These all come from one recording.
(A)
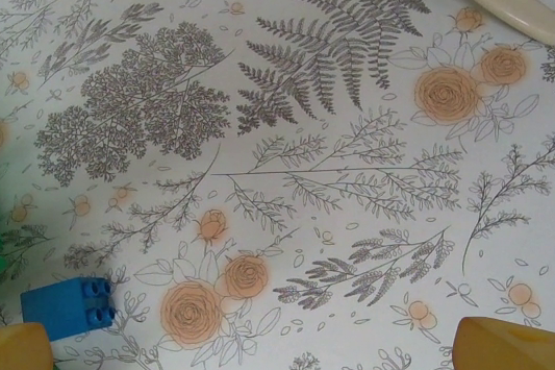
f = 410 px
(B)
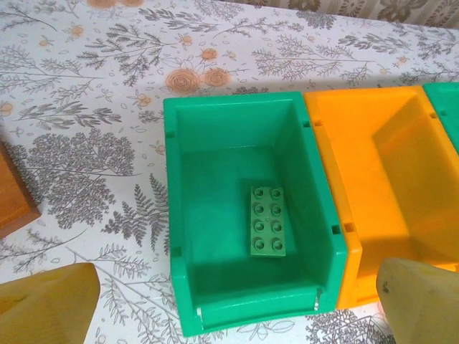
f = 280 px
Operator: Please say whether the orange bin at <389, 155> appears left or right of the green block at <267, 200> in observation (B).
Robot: right
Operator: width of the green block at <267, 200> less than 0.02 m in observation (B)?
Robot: no
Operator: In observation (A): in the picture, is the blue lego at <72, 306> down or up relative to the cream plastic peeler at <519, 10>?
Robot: down
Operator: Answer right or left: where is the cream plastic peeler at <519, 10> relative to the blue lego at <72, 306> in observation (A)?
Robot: right
